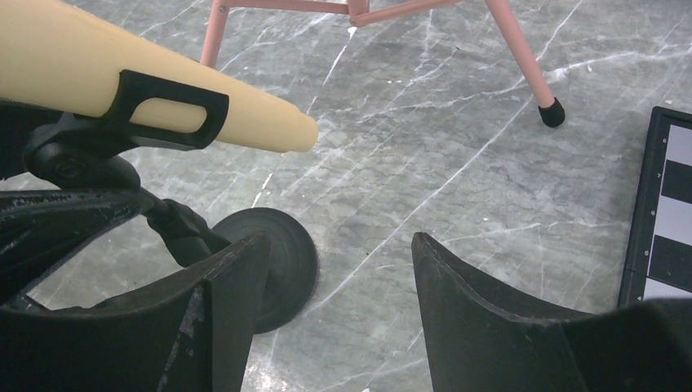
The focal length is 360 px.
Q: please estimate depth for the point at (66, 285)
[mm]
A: About 350 mm.
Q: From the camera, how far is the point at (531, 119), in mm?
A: The point at (531, 119) sits about 352 mm away.
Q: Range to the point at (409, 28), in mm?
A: Roughly 413 mm.
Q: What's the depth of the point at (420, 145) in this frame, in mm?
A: 357 mm, roughly.
